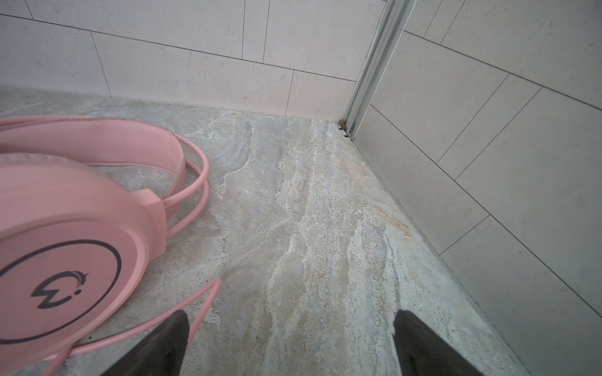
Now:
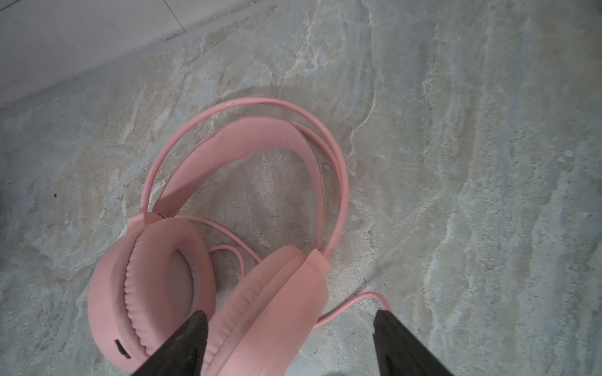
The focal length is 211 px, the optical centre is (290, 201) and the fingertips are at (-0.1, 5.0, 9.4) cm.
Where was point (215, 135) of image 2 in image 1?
[93, 121]
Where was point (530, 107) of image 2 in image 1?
[337, 186]
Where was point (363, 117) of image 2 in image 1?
[237, 168]
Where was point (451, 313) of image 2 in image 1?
[290, 317]
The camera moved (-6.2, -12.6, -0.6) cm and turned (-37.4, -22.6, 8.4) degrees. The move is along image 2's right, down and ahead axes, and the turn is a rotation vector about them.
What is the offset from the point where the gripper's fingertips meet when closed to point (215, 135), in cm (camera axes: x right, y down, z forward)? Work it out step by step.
Match in image 1: (93, 121)
Lens distortion: small
Without the rotation = (93, 121) rotated by (37.4, 22.6, -8.4) degrees = (137, -15)
Shift in y = -15 - 135 = -150 px
Pixels from centre = -15 - 201 = -216 px
Depth = (focal length * move down - pixels from centre * move ahead) / shift = (211 * (-12.6) - (-216) * (-0.6)) / (-150) = (-2658.6 - 129.6) / (-150) = -2788.2 / (-150) = 18.6 cm
Right of the camera ≈ -6.6 cm
Down from the camera ≈ -5.5 cm
Offset = (right, down, depth) - fingertips = (-6.6, -5.5, 18.6) - (-0.1, 5.0, 9.4) = (-6.5, -10.5, 9.2) cm
Between the fingers? no
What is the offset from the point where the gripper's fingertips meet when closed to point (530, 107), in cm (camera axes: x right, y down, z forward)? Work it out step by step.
Match in image 1: (337, 186)
Lens distortion: small
Without the rotation = (337, 186) rotated by (37.4, 22.6, -8.4) degrees = (466, -39)
Shift in y = -39 - 107 = -146 px
Pixels from centre = -39 - 201 = -240 px
Depth = (focal length * move down - pixels from centre * move ahead) / shift = (211 * (-12.6) - (-240) * (-0.6)) / (-146) = (-2658.6 - 144) / (-146) = -2802.6 / (-146) = 19.2 cm
Right of the camera ≈ 21.8 cm
Down from the camera ≈ -8.1 cm
Offset = (right, down, depth) - fingertips = (21.8, -8.1, 19.2) - (-0.1, 5.0, 9.4) = (21.9, -13.1, 9.8) cm
Between the fingers? no
